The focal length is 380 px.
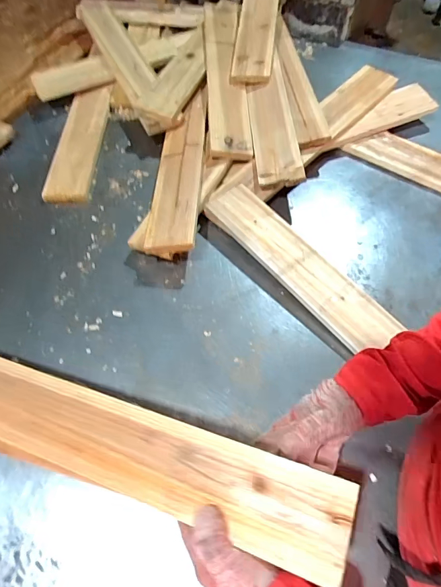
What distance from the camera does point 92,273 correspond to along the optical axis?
2.045 feet

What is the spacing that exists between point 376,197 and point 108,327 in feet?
1.716

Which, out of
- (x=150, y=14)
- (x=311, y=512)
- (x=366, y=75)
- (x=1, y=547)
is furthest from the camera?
(x=150, y=14)

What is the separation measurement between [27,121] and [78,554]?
78.8 cm

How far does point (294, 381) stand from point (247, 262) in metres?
0.210

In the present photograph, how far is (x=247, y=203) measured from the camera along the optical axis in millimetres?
639

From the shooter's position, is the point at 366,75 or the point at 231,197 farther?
the point at 366,75

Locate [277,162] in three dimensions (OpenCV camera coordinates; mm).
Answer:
(100, -228, 652)

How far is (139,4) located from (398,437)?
1.143 metres

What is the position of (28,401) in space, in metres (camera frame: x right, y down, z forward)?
(-0.215, 0.121, 0.421)

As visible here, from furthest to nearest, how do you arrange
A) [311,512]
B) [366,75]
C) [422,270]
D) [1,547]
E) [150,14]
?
[150,14] → [366,75] → [422,270] → [1,547] → [311,512]

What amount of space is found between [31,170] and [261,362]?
57.9 centimetres

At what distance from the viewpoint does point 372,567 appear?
1.409ft

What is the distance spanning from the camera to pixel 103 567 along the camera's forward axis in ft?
1.422

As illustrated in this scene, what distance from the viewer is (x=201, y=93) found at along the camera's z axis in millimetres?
790

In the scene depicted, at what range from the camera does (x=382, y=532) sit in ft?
1.452

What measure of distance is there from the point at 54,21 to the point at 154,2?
0.917 ft

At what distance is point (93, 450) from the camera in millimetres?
382

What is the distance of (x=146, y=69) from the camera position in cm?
83.3

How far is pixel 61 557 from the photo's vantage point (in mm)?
436

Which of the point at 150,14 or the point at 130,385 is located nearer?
the point at 130,385

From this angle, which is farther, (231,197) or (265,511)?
(231,197)

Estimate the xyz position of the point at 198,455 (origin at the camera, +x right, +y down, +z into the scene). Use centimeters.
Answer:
(-2.1, 15.2, 35.3)
